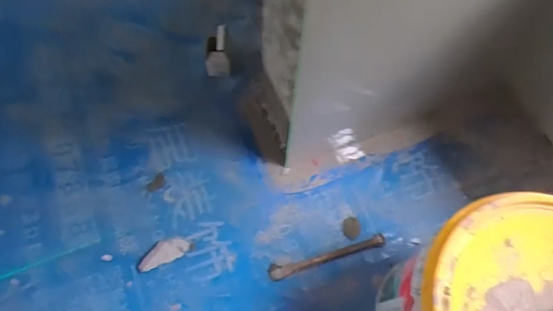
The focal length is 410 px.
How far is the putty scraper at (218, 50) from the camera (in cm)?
95.8
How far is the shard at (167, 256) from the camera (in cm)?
82.5
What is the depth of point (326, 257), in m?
0.825
